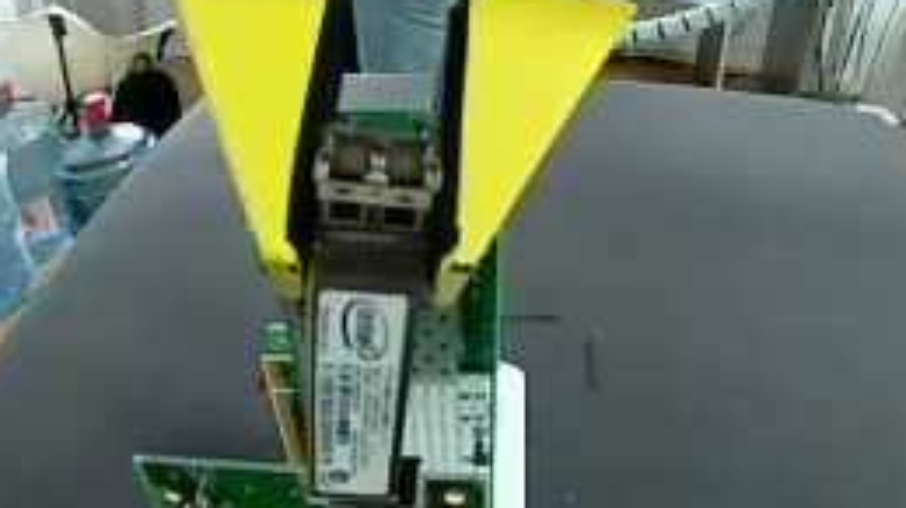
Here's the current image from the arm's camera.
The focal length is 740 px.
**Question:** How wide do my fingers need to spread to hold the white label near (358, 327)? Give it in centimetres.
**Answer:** 1.3 cm

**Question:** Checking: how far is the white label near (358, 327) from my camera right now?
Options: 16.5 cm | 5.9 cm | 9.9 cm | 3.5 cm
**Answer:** 9.9 cm

